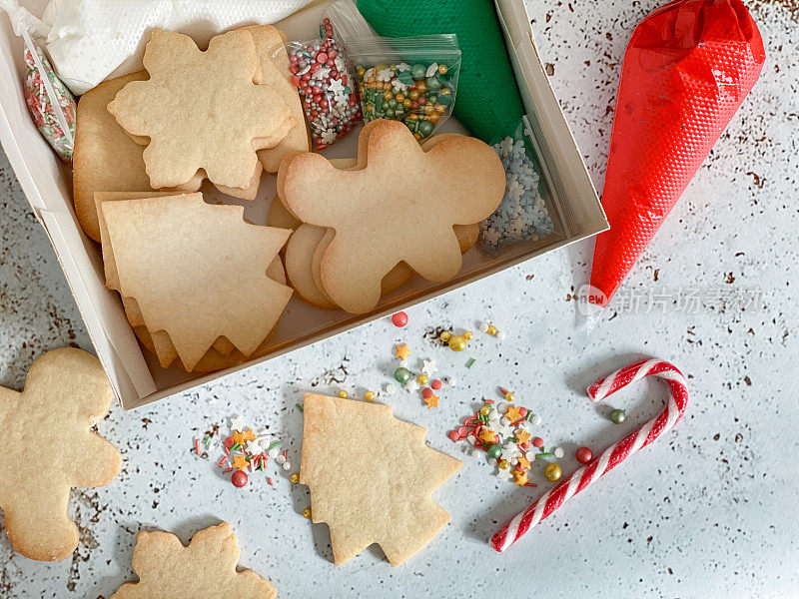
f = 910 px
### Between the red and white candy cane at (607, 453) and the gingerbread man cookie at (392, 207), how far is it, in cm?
16.6 cm

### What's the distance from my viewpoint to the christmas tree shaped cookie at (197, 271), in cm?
42.3 cm

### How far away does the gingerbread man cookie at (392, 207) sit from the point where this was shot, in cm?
42.0 cm

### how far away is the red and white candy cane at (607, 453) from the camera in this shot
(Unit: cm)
45.7 cm

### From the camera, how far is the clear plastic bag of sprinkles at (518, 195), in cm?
43.0 cm

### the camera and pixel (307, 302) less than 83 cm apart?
yes

